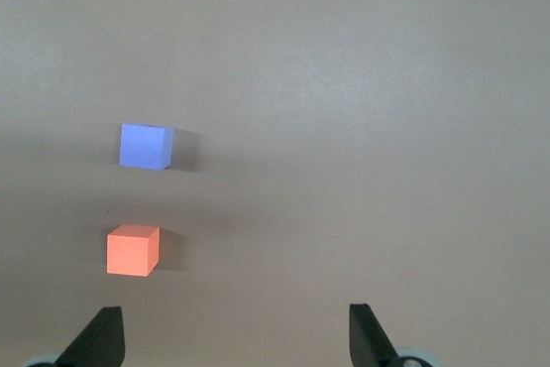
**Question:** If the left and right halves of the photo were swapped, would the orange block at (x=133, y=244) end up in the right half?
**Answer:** yes

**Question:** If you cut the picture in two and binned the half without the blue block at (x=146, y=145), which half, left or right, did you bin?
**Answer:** right

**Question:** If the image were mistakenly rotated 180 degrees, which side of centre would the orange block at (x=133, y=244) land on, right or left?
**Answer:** right

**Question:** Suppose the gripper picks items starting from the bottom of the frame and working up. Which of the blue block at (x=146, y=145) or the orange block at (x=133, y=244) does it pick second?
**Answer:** the blue block

